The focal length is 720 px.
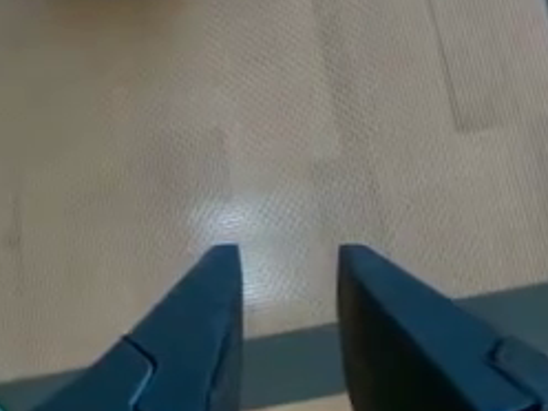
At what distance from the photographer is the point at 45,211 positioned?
0.286 m

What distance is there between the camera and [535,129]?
26.9 cm

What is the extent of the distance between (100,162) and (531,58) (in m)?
0.171

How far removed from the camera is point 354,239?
0.272 meters

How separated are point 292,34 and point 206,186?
69mm

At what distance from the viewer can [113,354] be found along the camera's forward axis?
0.233 ft

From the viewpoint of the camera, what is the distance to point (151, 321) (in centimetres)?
7.9

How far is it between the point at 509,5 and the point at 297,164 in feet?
0.333

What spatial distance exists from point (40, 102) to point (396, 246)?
6.07 inches

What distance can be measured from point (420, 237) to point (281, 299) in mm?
56

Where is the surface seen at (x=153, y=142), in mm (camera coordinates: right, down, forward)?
(-48, -25, 284)

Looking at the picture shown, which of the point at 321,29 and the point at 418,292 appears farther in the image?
the point at 321,29

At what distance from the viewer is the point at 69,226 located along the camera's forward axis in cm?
28.4

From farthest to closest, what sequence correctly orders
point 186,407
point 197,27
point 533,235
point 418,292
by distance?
point 197,27
point 533,235
point 418,292
point 186,407

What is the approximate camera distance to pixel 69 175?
0.286 meters

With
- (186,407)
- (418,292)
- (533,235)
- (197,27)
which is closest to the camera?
(186,407)

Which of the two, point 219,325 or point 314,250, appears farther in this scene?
point 314,250

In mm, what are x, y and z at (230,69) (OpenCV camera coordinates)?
(-17, -54, 285)

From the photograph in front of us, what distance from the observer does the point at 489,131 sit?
0.271 m

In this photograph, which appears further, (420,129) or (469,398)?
(420,129)

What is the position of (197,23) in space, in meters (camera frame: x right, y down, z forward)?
(-0.031, -0.074, 0.288)

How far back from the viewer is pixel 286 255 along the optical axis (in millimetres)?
274

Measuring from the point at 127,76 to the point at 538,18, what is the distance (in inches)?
6.37
